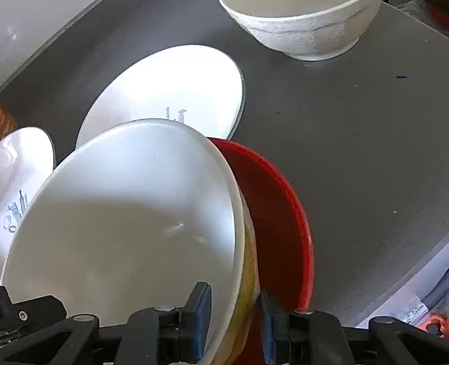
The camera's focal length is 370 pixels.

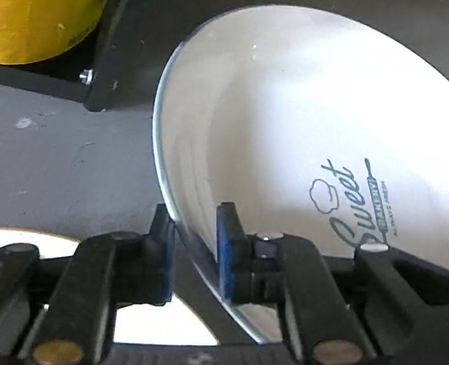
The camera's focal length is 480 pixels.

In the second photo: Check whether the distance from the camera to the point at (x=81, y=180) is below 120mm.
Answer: No
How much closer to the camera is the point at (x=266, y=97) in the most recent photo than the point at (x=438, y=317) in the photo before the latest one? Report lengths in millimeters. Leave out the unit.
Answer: 487
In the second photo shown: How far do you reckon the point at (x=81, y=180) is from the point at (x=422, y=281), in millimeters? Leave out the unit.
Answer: 171
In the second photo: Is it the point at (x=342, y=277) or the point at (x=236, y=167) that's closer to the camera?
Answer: point at (x=342, y=277)
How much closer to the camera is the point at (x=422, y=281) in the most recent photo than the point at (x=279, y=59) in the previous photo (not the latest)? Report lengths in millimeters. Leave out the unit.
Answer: 244
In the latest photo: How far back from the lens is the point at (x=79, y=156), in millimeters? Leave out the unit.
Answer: 223
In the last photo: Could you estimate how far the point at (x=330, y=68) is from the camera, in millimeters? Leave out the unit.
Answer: 218
